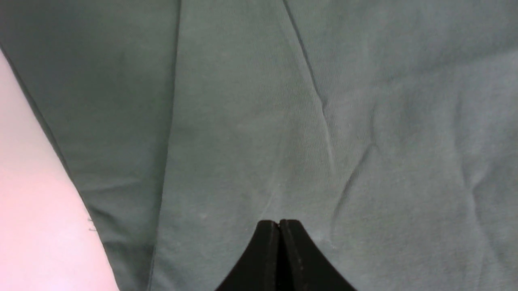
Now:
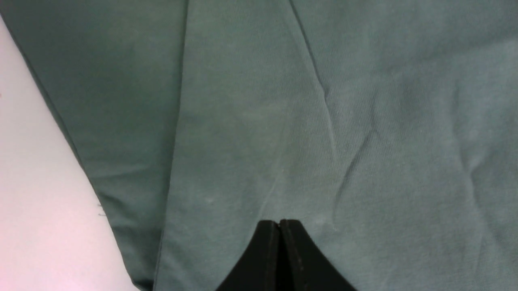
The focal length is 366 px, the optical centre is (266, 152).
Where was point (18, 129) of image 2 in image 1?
[5, 139]
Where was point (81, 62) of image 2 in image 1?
[70, 71]
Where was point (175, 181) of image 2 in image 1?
[167, 195]
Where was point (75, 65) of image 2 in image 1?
[63, 74]
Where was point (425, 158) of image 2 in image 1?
[426, 173]
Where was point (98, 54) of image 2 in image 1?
[87, 62]
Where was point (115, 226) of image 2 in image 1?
[105, 242]
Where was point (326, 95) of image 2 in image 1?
[324, 107]
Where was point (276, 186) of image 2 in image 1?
[272, 202]
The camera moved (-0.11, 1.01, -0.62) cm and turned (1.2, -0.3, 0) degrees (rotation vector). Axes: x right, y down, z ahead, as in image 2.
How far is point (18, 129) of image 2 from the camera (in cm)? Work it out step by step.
Match in image 1: (5, 139)
Lens distortion: small
With the camera's turn undone = (5, 139) rotated by (-1.2, 0.3, 0) degrees = (8, 147)
Disparity in y = 147 - 129 = 18 px
Pixels from centre = 147 - 152 = -5 px
Depth = (focal length * move down - pixels from centre * move ahead) / disparity = (366 * 1.01 - (-5) * (-0.62)) / 18 = (369.66 - 3.1) / 18 = 366.56 / 18 = 20.4 cm
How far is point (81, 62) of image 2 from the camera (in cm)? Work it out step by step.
Match in image 1: (70, 71)
Lens distortion: small
With the camera's turn undone = (70, 71) rotated by (-1.2, 0.3, 0) degrees = (73, 79)
Disparity in y = 79 - 62 = 17 px
Pixels from centre = 79 - 152 = -73 px
Depth = (focal length * move down - pixels from centre * move ahead) / disparity = (366 * 1.01 - (-73) * (-0.62)) / 17 = (369.66 - 45.26) / 17 = 324.4 / 17 = 19.1 cm
